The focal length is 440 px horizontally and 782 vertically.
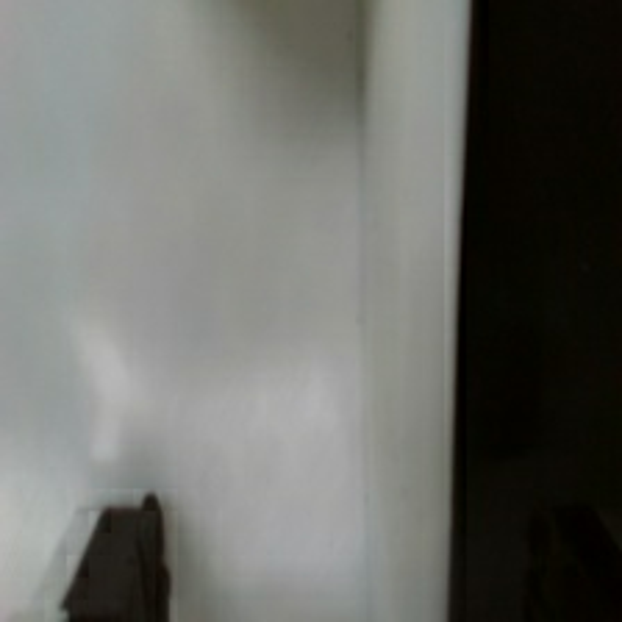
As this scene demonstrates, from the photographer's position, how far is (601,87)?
80 millimetres

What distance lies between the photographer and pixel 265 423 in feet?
0.27

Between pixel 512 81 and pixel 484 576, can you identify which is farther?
pixel 484 576

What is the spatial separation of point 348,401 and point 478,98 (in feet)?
0.13

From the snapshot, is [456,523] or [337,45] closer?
[337,45]

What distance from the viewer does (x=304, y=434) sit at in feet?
0.28

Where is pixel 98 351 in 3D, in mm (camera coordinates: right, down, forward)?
(-38, 5, 78)

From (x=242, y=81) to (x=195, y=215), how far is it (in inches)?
0.59

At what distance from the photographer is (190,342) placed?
0.259ft

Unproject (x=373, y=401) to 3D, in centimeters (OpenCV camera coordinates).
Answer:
(1.1, 1.0, 8.5)

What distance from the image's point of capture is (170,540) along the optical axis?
0.09 m

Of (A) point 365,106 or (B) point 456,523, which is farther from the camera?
(B) point 456,523

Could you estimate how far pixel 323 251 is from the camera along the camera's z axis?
3.08 inches

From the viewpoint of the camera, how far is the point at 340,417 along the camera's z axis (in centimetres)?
8.5

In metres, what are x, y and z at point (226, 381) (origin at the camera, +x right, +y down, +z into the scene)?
(-0.016, 0.008, 0.081)

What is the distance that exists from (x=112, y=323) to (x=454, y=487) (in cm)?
7.1

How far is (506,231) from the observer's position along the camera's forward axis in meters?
0.08

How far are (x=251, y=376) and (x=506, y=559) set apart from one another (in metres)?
0.06

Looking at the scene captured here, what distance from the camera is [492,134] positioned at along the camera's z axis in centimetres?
7.9

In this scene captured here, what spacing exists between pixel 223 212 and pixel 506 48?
0.170ft
